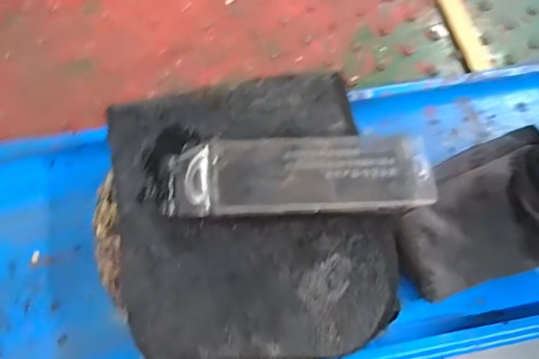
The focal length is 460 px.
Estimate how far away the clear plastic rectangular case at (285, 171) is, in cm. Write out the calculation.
Edge pixels: (169, 181), (434, 175)
Real size ≈ 15.1 cm
Apparent size = sqrt((434 - 169)^2 + (181 - 175)^2) = 265 px
Depth = focal length * real size / apparent size = 460 * 15.1 / 265 = 26.2 cm
